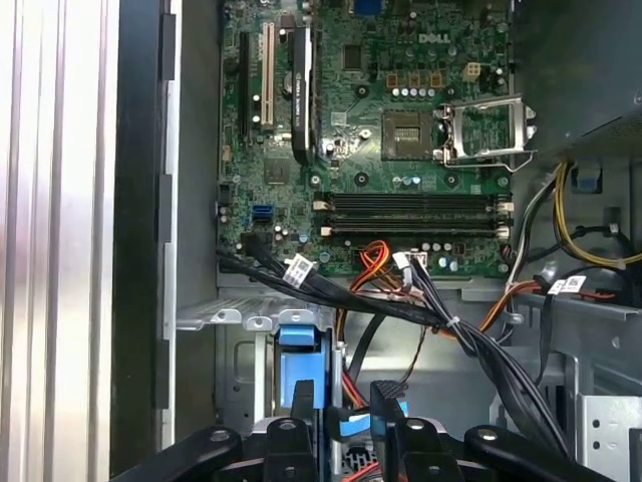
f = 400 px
How far are the surface at (99,441) and the blue carrier at (299,367) from each other (centimetres)? Digits only. -> 27.1
What depth does the camera see the blue carrier at (299,367) at (centimetres)? Digits only. -> 19.2
Which of the surface at (630,310) or the surface at (383,336) is the shorter distance from the camera? -> surface at (630,310)
